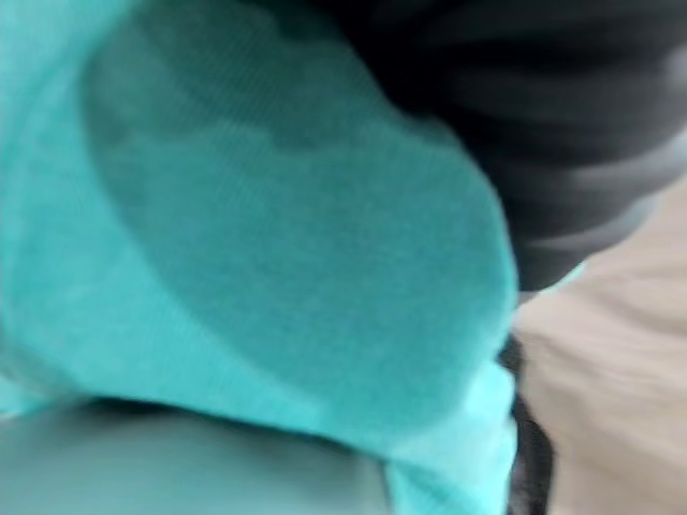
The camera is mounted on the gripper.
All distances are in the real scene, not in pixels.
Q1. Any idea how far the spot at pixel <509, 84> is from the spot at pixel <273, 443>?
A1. 0.093 meters

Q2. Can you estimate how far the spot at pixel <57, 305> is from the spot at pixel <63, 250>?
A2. 0.012 meters

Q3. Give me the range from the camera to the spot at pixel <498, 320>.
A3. 0.067 meters

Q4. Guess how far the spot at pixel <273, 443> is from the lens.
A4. 0.079 meters

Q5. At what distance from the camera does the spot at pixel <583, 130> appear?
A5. 0.065 meters

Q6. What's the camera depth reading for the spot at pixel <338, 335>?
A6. 0.069 meters

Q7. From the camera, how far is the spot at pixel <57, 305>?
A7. 0.066 meters

